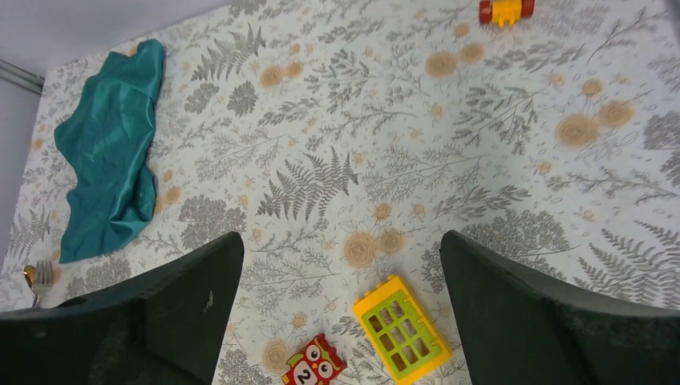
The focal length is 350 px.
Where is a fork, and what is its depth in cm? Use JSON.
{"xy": [43, 280], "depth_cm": 61.5}
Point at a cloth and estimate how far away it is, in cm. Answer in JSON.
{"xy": [105, 135], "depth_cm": 62.4}
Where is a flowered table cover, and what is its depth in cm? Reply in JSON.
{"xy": [376, 123], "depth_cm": 46.9}
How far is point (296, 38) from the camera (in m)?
0.555
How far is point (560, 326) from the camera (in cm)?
6.7
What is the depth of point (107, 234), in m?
0.591
